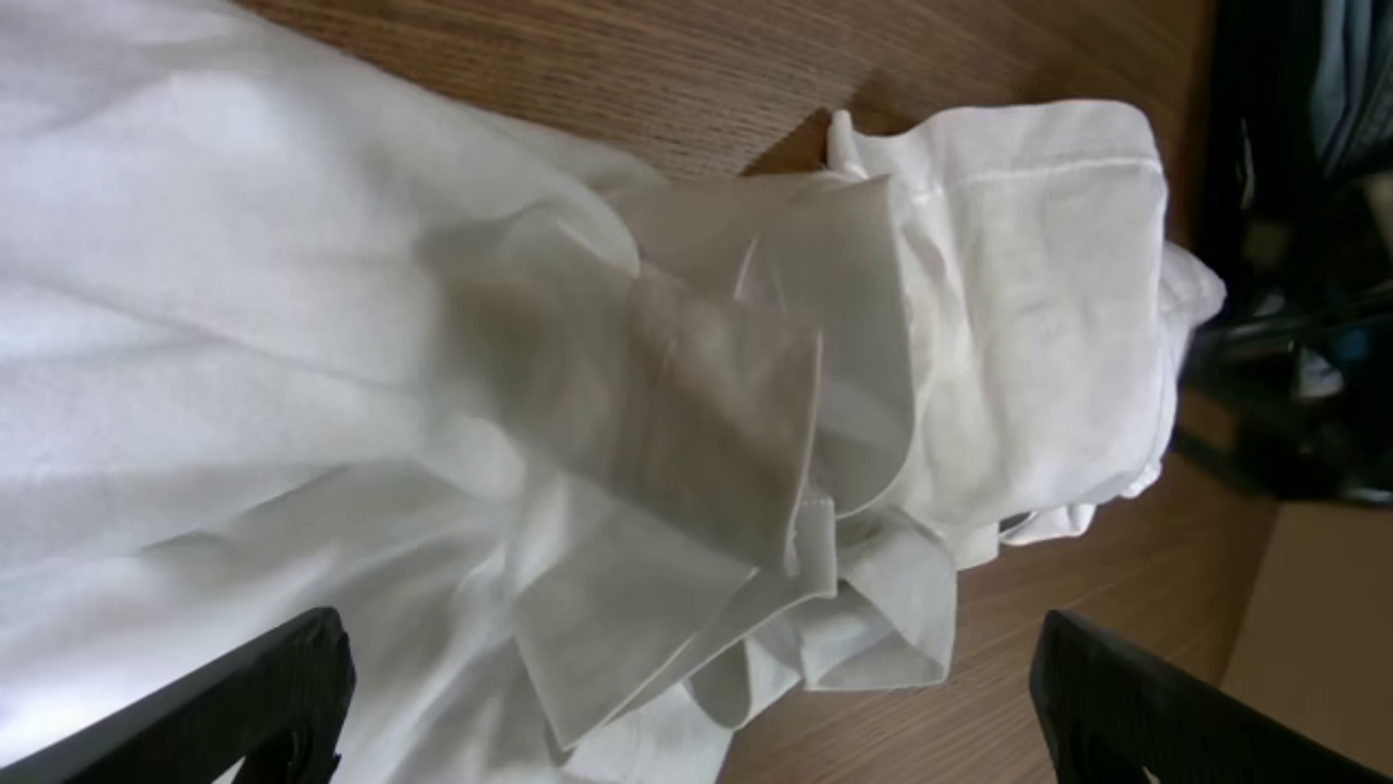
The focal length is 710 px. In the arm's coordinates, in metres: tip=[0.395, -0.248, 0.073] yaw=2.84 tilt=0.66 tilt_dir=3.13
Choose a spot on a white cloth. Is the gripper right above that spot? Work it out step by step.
White cloth: at (447, 382)
Where the gripper would land: (491, 473)
Error right in the picture: about -0.007 m
Error up in the picture: about 0.021 m
Picture right, in the arm's axes = (cos(yaw), sin(yaw)) = (cos(2.84), sin(2.84)) = (-0.955, 0.297)
Picture up, in the arm's axes = (-sin(yaw), cos(yaw)) = (-0.297, -0.955)
Move = error right * picture right + error up * picture up = -0.007 * (-0.955, 0.297) + 0.021 * (-0.297, -0.955) = (0.000, -0.022) m
Goal = tip + move = (0.395, -0.248) + (0.000, -0.022) = (0.395, -0.270) m
Distance to move = sqrt(0.000^2 + (-0.022)^2) = 0.022 m
Lined up (within 0.02 m)? 0.022 >= 0.02, so no
